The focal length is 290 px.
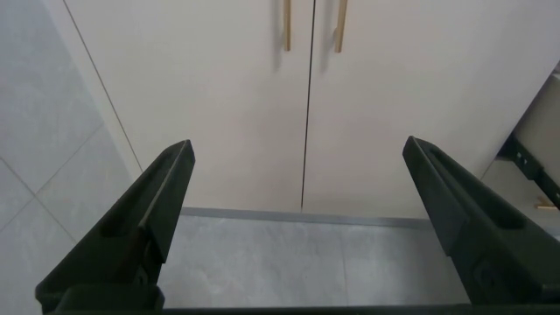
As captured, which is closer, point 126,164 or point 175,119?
point 175,119

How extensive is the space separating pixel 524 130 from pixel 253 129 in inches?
19.49

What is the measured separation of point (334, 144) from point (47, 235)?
1.753 feet

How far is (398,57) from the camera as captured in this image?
44.2cm

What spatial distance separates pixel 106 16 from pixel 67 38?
0.090 m

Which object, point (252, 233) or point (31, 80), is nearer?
point (31, 80)

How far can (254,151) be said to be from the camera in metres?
0.604

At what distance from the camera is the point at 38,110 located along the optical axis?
0.438 m

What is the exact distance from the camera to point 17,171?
415 mm

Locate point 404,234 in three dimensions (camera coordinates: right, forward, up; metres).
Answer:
(0.363, 0.801, -0.203)

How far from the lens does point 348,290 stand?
70.2cm

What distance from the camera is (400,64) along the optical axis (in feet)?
1.472

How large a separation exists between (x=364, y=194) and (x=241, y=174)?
0.292 m

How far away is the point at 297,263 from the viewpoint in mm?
756

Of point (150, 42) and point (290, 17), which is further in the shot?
point (150, 42)

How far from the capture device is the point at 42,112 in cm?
44.7

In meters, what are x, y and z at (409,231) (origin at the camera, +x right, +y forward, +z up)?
(0.378, 0.808, -0.197)

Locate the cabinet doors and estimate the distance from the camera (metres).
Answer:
(302, 96), 0.505 metres
